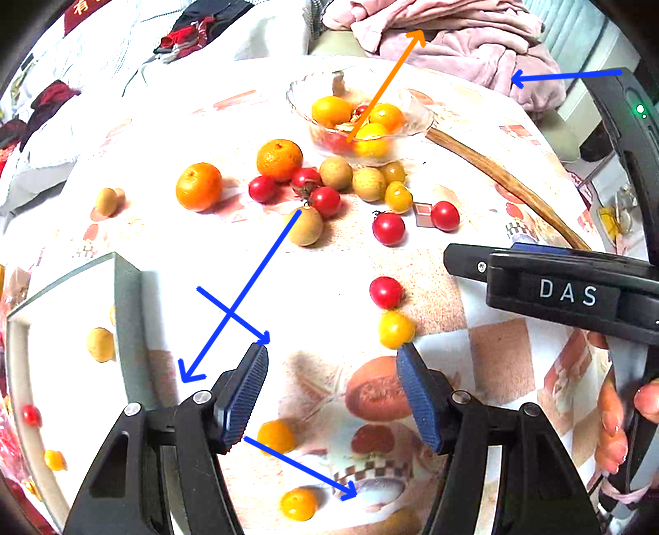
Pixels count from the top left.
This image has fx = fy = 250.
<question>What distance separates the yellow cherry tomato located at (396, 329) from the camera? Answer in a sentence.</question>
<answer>Seen from the camera, the yellow cherry tomato located at (396, 329) lies at a depth of 13.9 cm.</answer>
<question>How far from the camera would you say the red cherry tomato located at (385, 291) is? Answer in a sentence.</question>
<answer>The camera depth at the red cherry tomato located at (385, 291) is 15.0 cm.</answer>
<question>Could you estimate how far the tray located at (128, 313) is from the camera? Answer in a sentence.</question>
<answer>In camera coordinates, the tray located at (128, 313) has a depth of 12.5 cm.</answer>
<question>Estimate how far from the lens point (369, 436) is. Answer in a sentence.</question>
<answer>The distance from the camera to point (369, 436) is 13.2 cm.</answer>
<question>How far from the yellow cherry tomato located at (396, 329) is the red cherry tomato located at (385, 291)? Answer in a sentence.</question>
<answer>The 3D distance between the red cherry tomato located at (385, 291) and the yellow cherry tomato located at (396, 329) comes to 2.4 cm.</answer>
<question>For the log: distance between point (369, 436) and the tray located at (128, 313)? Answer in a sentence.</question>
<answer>The actual distance between point (369, 436) and the tray located at (128, 313) is close to 17.1 cm.</answer>
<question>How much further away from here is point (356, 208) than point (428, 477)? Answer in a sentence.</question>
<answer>The camera's distance to point (356, 208) is greater than its distance to point (428, 477) by 6.6 cm.</answer>
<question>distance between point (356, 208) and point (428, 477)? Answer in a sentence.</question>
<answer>The actual distance between point (356, 208) and point (428, 477) is close to 20.2 cm.</answer>
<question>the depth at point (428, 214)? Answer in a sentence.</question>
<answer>Point (428, 214) appears at a camera distance of 19.3 cm.</answer>
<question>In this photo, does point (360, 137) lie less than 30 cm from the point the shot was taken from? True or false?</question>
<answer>true</answer>
